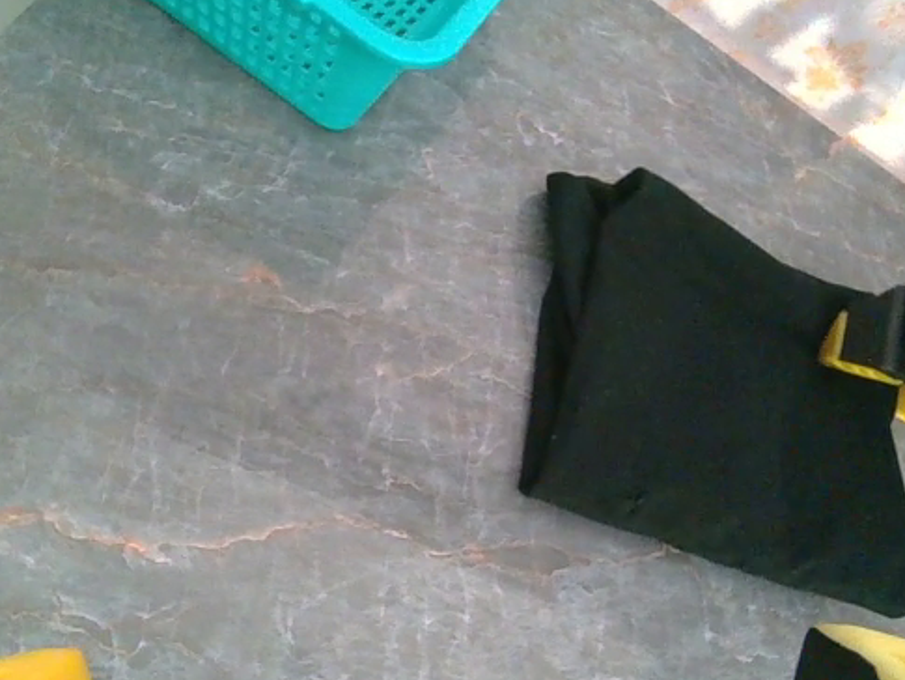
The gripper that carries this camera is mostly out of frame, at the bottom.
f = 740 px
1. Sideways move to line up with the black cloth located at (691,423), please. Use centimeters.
It comes to 14.3 cm to the right.
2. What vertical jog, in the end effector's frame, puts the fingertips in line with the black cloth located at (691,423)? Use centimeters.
It's 12.5 cm down in the gripper's frame.
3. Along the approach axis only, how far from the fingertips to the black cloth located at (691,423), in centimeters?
That'd be 30.5 cm.
